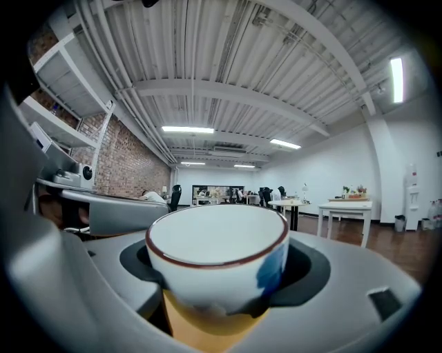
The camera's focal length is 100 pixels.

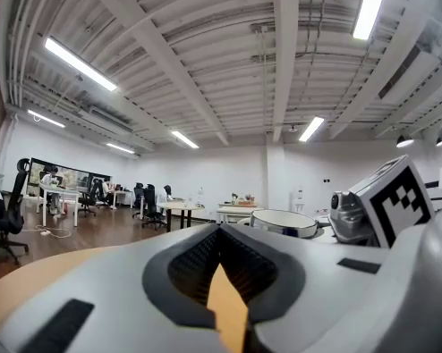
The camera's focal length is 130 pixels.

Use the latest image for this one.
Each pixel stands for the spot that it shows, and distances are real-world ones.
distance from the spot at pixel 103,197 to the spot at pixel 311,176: 662 cm
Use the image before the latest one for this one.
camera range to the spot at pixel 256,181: 540 cm
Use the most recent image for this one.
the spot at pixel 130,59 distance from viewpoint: 132 cm
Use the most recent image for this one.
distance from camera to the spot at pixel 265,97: 232 cm
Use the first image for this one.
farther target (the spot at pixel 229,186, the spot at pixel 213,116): the spot at pixel 229,186
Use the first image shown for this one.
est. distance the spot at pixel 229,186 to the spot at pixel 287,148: 306 cm
